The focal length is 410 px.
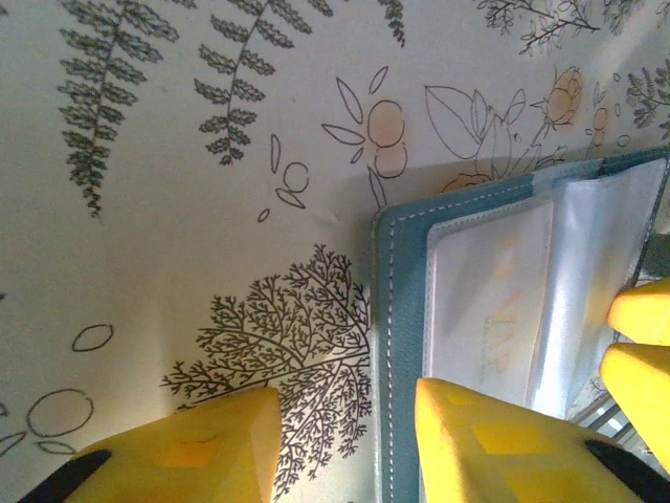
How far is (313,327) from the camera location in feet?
0.306

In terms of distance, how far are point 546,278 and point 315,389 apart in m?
0.083

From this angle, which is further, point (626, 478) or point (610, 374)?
point (610, 374)

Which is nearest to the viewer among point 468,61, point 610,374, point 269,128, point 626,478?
point 626,478

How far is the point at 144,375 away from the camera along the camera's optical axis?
74mm

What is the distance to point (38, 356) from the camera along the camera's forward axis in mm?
63

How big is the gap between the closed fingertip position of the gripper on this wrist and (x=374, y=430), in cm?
2.9

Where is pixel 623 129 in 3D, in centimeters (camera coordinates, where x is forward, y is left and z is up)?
(15.2, -10.8, 4.6)

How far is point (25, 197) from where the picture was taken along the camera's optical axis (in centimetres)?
5.7

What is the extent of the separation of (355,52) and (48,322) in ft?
0.236

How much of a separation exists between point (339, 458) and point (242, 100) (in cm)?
9.3

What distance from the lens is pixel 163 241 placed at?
0.070 m

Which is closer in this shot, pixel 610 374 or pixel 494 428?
pixel 494 428

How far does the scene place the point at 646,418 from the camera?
0.425 ft

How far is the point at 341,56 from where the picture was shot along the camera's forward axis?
7.9cm

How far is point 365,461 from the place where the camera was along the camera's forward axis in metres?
0.118

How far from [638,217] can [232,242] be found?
15.6cm

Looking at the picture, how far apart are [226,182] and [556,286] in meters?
0.113

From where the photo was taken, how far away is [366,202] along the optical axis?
3.63 inches

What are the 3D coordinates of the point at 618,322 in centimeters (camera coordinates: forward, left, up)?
(17.5, -12.1, -3.0)

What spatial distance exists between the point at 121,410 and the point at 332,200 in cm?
5.6

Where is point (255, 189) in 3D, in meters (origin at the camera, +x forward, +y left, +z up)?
(0.076, 0.015, 0.012)

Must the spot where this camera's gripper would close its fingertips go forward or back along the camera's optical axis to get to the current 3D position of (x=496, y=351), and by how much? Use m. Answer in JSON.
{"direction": "forward", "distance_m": 0.030}

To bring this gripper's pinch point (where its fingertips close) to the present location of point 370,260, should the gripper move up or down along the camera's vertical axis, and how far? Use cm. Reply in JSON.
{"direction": "up", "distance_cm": 3.2}

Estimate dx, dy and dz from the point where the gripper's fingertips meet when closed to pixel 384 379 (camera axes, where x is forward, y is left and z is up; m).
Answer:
(0.003, -0.009, 0.004)

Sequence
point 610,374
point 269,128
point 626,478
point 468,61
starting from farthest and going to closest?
point 610,374
point 468,61
point 269,128
point 626,478
